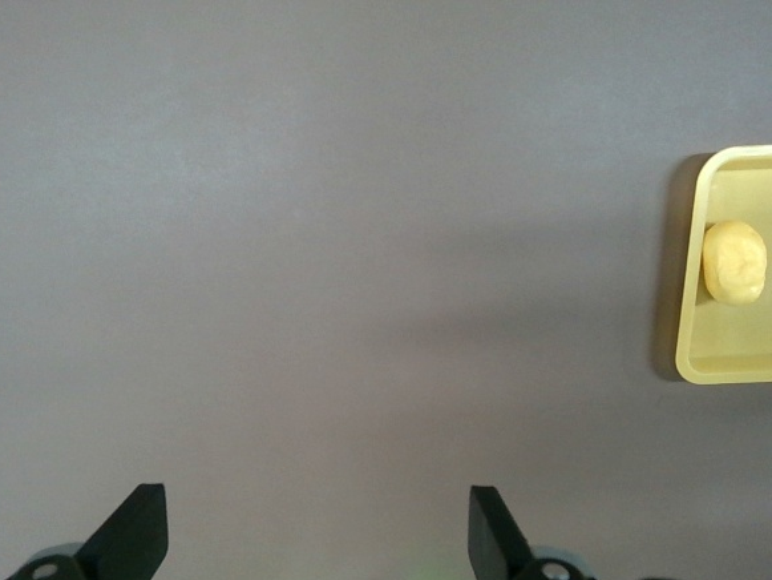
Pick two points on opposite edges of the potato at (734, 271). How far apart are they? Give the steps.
Physical span: about 8.8 cm
Opposite edges: (734, 221), (734, 303)
Apparent span = 303 - 221 = 82 px
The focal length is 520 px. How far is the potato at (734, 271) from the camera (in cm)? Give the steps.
Distance from the camera = focal length * physical span / apparent span = 520 * 8.8 / 82 = 55.8 cm
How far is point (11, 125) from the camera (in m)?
0.546
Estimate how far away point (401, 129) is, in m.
0.545
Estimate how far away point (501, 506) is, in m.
0.136
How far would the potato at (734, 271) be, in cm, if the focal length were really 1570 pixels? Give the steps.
Distance from the camera = focal length * physical span / apparent span = 1570 * 8.8 / 82 = 168.5 cm
